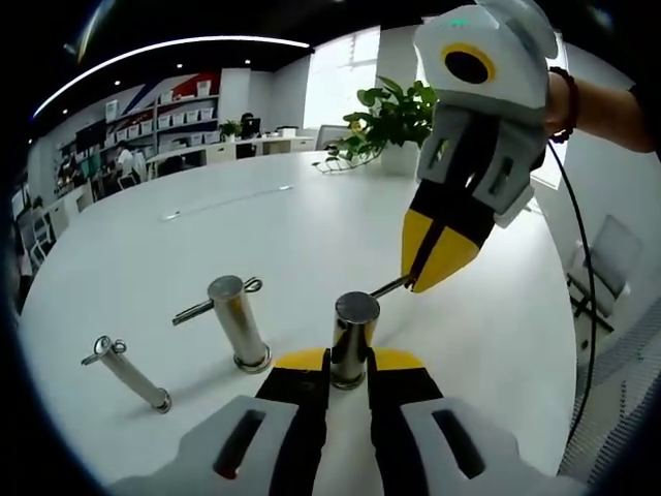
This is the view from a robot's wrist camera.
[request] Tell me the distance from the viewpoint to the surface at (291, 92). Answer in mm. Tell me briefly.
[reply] The surface at (291, 92) has a depth from the camera of 3768mm.
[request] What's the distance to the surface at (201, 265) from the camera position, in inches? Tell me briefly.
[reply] In camera coordinates, the surface at (201, 265) has a depth of 8.0in.
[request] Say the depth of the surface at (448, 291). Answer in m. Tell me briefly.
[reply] The distance from the camera to the surface at (448, 291) is 0.204m.
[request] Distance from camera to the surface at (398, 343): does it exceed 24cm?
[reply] no
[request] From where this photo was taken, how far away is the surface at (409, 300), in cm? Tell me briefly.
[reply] The surface at (409, 300) is at a depth of 19.1cm.
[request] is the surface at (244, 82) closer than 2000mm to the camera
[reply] no
